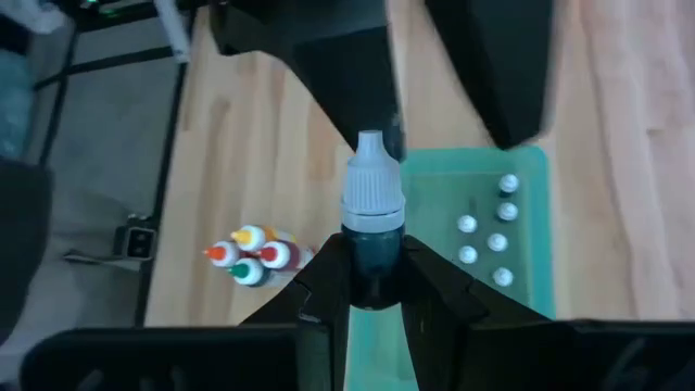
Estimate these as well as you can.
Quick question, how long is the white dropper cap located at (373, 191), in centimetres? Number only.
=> 2.8
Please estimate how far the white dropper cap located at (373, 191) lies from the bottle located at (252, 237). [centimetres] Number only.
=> 30.5
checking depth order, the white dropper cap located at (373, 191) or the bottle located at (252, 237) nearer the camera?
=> white dropper cap
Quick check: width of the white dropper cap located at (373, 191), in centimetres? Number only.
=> 1.4
